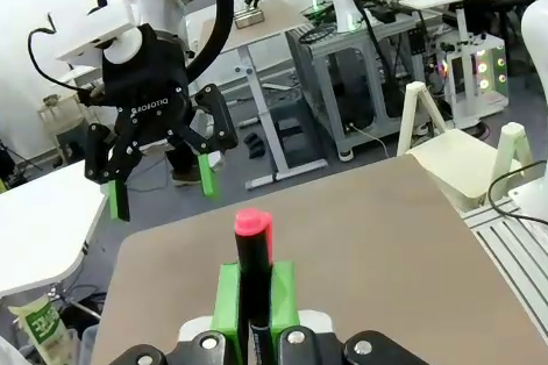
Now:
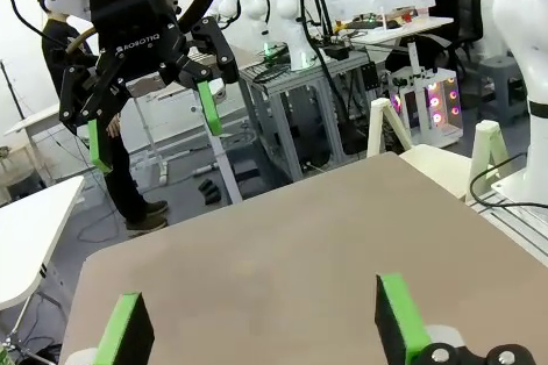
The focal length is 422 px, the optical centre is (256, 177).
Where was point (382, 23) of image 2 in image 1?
out of view
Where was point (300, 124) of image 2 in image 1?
[346, 81]
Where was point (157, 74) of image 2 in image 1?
[165, 140]
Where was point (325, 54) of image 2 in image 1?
[371, 16]
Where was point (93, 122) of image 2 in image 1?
[113, 181]
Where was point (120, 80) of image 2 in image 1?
[135, 143]
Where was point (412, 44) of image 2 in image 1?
[460, 11]
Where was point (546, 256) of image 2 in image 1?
[544, 276]
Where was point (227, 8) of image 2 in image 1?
out of view
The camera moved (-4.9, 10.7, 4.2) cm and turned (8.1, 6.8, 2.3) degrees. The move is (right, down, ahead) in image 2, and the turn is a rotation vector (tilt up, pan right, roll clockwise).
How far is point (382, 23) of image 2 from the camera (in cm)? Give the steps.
Same point in image 1: out of view, so can't triangulate
Depth by eye ≈ 237.2 cm
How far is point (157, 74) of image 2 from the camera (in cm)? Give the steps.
Same point in image 1: (165, 140)
Lens distortion: small
With the camera's turn undone = (165, 140) rotated by (-8.1, -6.8, -2.3) degrees = (111, 204)
Disparity in y = 204 − 74 = 130 px
Pixels from centre = 204 − 177 = 27 px
Depth = (focal length × move down − pixels from centre × move ahead) / disparity = (422 × 10.7 − 27 × 4.2) / 130 = (4515.4 − 113.4) / 130 = 4402 / 130 = 33.9 cm
